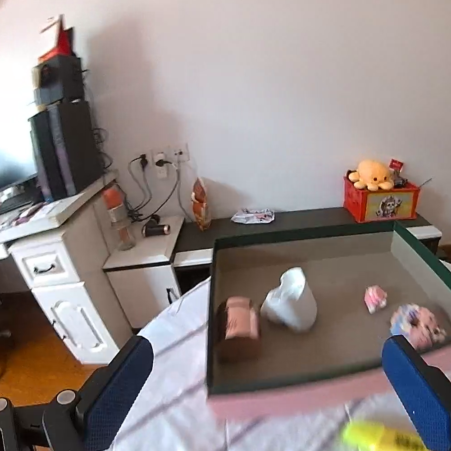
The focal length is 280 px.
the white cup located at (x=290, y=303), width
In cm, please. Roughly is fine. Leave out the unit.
5
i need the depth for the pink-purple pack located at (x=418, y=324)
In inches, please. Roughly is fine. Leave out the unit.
10
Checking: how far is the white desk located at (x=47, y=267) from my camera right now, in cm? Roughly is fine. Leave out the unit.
77
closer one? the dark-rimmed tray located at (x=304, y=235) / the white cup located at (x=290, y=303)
white cup
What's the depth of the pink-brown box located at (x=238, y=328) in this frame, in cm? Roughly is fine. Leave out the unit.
25
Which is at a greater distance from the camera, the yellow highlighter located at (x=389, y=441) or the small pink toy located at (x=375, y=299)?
small pink toy
